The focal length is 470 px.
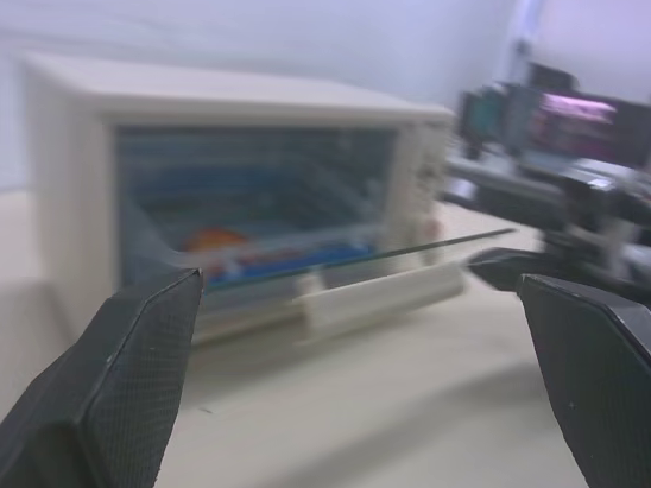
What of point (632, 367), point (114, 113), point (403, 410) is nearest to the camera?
point (632, 367)

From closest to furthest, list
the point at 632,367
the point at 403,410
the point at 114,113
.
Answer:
the point at 632,367 → the point at 114,113 → the point at 403,410

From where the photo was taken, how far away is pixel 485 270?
32.8cm

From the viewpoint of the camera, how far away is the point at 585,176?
0.949 ft

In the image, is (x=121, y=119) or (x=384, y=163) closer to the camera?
(x=121, y=119)

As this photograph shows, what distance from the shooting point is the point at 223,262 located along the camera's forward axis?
0.321 meters

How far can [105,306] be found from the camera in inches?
2.95

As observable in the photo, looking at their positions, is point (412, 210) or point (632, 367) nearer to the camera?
point (632, 367)

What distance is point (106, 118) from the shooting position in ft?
0.711

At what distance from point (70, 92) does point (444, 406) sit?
0.286 metres

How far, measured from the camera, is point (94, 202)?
0.232 metres

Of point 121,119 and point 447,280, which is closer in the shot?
point 121,119

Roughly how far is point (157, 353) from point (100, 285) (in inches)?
7.75

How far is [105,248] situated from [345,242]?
0.704 feet

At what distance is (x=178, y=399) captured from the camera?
0.089 m

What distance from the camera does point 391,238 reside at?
1.373 feet

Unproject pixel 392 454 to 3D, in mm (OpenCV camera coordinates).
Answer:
(39, 123, 269)

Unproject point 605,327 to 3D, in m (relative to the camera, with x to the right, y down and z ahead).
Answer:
(0.045, 0.013, 0.073)

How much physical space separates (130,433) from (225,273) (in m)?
0.256

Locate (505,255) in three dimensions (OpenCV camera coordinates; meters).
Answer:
(0.125, 0.008, 0.324)

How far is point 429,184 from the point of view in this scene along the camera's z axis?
410mm

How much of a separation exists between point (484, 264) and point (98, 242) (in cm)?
24.4

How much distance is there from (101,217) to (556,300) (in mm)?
217
